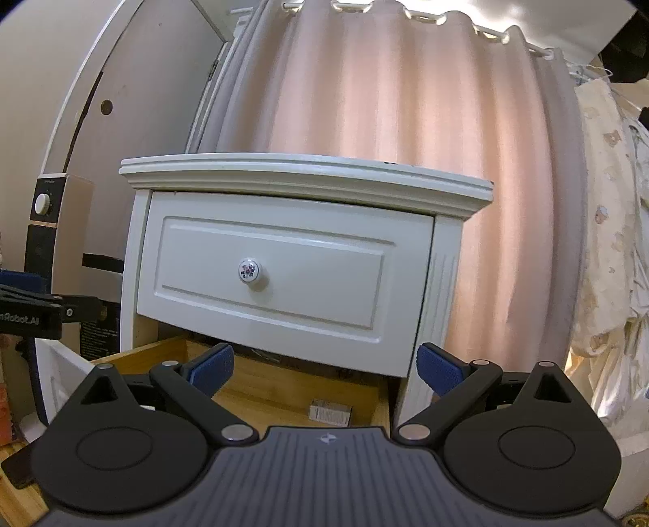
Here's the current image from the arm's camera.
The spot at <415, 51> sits 31.6 in from the camera.
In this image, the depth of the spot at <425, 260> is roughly 13.0 in.
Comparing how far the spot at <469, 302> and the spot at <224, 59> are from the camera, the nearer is the spot at <469, 302>.
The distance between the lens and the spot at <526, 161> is 28.3 in.
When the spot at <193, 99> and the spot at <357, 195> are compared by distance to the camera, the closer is the spot at <357, 195>.
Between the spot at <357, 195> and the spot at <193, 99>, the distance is 38.4 in.
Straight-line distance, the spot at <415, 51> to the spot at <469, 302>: 33.9 in.
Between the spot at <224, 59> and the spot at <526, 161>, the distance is 46.4 in.
